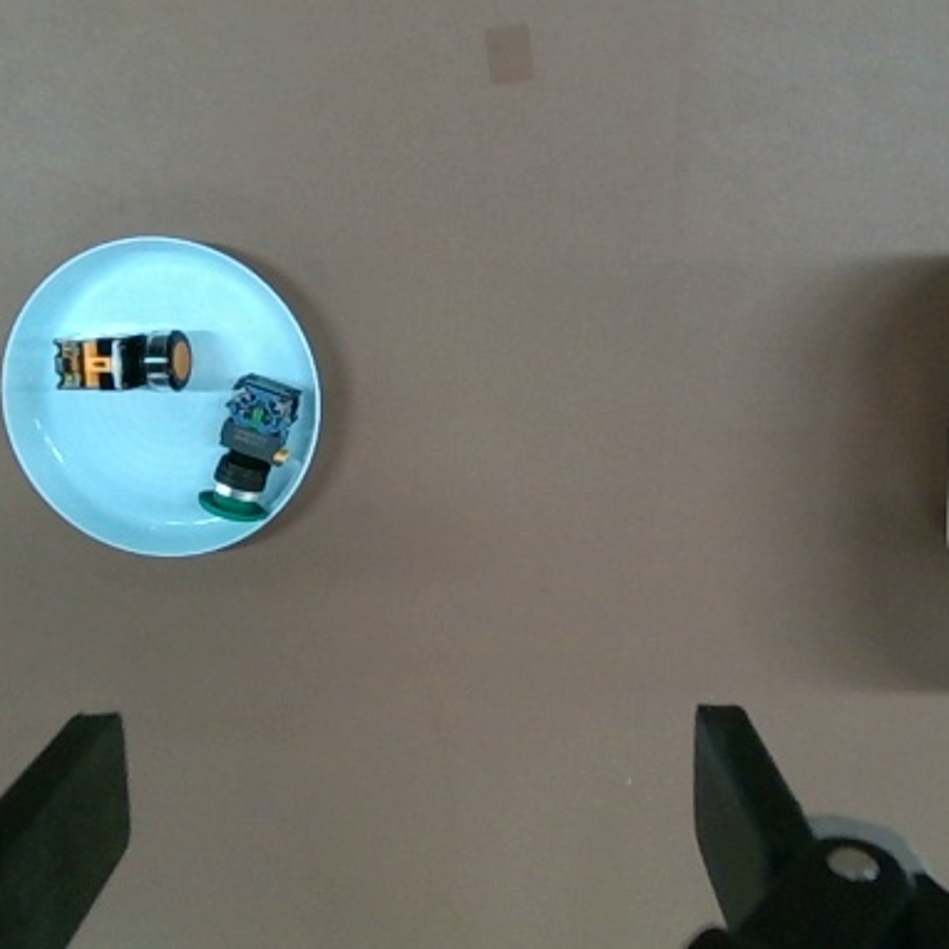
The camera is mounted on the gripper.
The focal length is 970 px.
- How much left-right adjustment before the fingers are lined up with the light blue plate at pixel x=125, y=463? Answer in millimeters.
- 199 millimeters left.
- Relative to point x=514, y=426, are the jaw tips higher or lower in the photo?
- Lower.
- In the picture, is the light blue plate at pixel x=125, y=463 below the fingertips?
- No.
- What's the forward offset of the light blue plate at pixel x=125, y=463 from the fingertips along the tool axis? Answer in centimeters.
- 40 centimeters.
